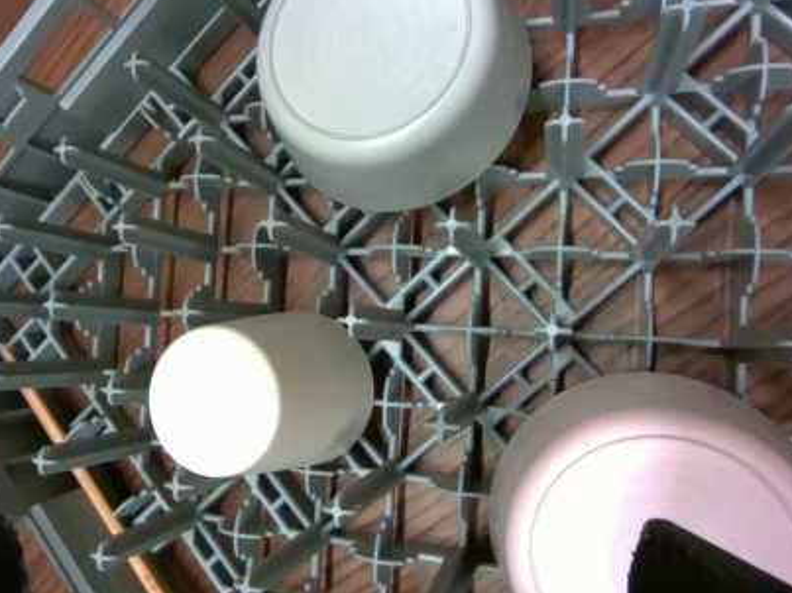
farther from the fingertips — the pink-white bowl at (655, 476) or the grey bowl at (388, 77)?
The grey bowl.
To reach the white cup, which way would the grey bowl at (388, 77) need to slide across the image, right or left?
Left.
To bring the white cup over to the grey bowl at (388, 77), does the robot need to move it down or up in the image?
Up.
